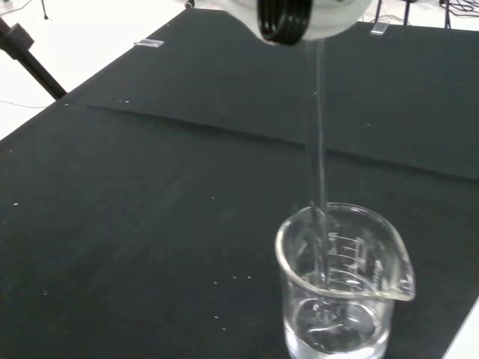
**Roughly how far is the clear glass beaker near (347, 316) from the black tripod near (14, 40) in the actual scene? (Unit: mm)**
527mm

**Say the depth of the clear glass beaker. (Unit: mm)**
260mm

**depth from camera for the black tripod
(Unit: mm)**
573mm

